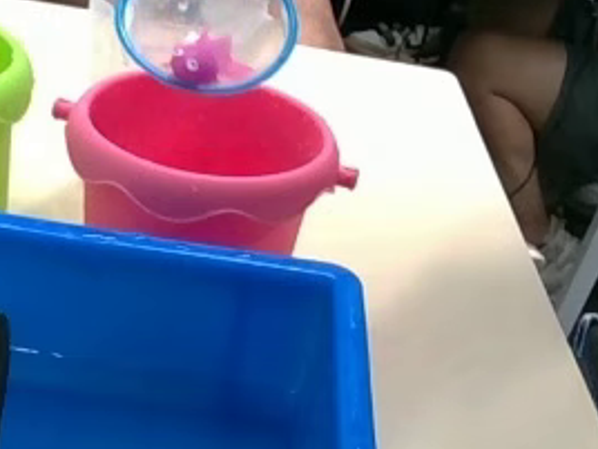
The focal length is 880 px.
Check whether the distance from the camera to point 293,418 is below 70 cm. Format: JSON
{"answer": true}
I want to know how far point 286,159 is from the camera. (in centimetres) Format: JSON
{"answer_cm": 39.2}
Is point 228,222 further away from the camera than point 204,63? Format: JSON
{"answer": false}
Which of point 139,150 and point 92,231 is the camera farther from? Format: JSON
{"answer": "point 139,150"}
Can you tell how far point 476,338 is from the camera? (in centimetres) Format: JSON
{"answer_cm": 43.7}
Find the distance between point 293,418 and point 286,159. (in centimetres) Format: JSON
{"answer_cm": 12.0}
